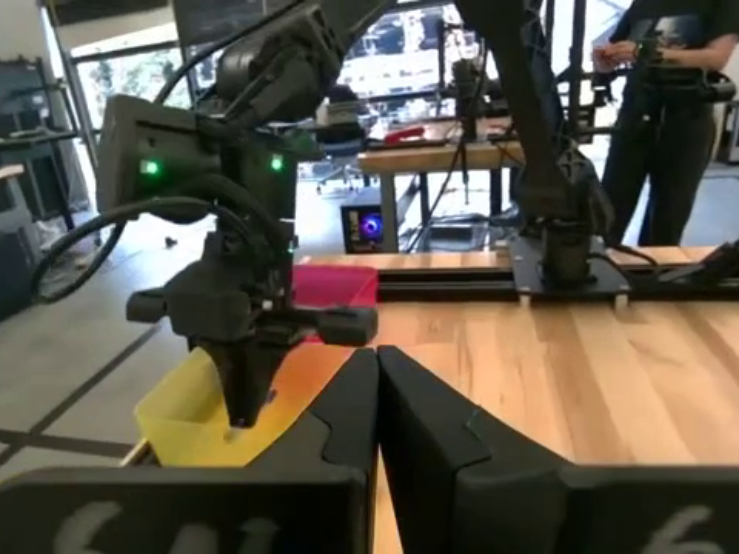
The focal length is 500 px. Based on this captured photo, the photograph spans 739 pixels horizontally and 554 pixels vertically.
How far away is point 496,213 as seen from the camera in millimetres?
2927

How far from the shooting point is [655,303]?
609 millimetres

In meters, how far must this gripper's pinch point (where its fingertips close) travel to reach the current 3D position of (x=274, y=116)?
0.249

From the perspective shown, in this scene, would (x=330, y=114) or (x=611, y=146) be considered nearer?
(x=611, y=146)

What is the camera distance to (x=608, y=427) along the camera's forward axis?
1.377 feet

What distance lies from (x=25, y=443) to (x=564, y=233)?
6.373 feet

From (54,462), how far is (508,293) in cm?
168.2

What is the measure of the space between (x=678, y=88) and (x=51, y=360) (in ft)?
8.934

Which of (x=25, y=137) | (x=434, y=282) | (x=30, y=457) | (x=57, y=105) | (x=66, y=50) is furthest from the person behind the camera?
(x=66, y=50)

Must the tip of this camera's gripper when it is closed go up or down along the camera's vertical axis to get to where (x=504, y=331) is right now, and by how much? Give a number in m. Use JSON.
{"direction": "down", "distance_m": 0.042}

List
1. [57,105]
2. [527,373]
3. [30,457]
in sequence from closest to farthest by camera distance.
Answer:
[527,373] < [30,457] < [57,105]

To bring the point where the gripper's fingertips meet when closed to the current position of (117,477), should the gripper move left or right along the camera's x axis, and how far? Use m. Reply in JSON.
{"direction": "left", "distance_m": 0.018}

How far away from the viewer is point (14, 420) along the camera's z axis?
181.9 centimetres

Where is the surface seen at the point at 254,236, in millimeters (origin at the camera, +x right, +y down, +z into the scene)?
(-77, -27, 327)

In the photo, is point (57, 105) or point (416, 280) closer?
point (416, 280)

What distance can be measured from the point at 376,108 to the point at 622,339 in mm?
3407

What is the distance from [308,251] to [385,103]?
1310mm

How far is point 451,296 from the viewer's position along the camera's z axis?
662 mm

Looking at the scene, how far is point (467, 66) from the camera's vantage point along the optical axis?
1815 mm

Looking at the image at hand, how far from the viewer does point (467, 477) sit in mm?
57

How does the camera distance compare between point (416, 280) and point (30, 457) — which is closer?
point (416, 280)

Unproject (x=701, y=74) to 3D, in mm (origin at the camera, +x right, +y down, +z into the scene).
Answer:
(987, -606, 1574)

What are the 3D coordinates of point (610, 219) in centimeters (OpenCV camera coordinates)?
(27.4, -6.6, 59.4)

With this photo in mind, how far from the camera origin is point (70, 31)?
4238 mm

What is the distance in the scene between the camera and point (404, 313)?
64.1 centimetres

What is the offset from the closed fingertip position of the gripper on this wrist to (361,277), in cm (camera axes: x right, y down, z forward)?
(-1.2, -1.9, 51.1)
